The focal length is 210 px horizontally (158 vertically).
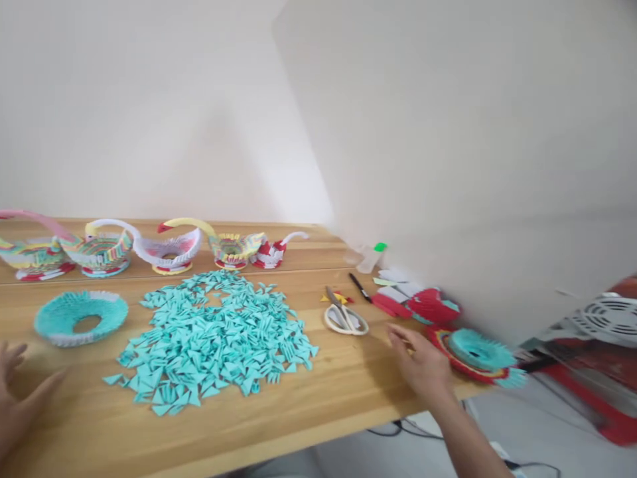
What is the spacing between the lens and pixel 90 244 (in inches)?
14.37

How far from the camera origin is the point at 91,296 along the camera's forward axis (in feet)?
0.900

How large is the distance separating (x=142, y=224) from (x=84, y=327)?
519mm

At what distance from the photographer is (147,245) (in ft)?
1.390

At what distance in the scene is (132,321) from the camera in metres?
0.310

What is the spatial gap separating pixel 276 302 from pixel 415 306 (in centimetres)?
34.9

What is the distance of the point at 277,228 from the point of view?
72.8 centimetres

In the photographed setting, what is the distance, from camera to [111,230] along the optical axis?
0.407 m

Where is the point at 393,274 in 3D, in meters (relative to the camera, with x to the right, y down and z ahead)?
(0.211, 0.141, 0.732)

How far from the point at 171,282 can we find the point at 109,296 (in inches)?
5.23

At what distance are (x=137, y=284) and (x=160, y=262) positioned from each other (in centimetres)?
8.6

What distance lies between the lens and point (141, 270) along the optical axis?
1.387 ft

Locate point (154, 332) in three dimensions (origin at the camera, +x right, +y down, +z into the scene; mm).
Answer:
(-282, 224, 302)

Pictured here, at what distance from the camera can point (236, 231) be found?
628mm

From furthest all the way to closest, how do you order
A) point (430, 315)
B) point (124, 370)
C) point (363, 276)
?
point (363, 276) > point (430, 315) > point (124, 370)

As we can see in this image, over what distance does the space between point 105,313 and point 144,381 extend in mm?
172

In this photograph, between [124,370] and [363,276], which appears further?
[363,276]

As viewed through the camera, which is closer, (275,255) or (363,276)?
(275,255)

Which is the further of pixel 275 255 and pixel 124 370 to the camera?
pixel 275 255

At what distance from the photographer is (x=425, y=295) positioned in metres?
0.593

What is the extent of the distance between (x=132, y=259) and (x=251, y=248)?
0.329 meters

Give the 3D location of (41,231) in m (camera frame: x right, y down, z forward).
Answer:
(-0.551, -0.020, 0.274)

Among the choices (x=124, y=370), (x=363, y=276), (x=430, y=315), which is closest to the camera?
(x=124, y=370)
